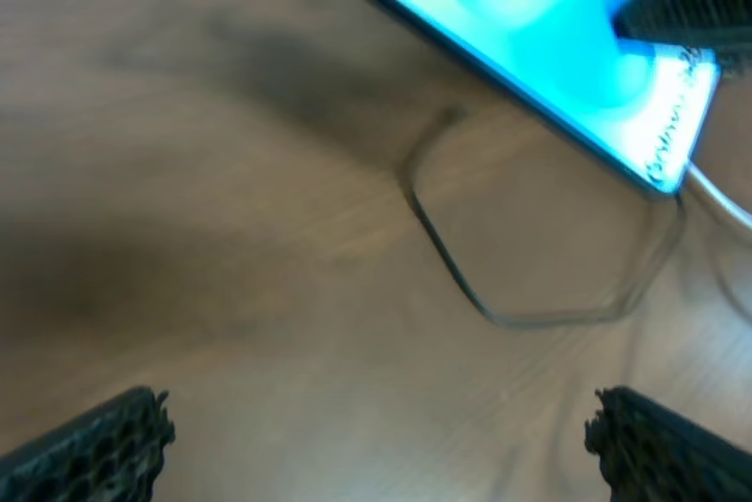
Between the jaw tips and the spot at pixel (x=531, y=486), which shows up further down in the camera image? The spot at pixel (x=531, y=486).
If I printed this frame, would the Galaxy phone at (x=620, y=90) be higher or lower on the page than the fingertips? Higher.
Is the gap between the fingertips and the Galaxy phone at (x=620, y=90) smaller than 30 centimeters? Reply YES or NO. YES.
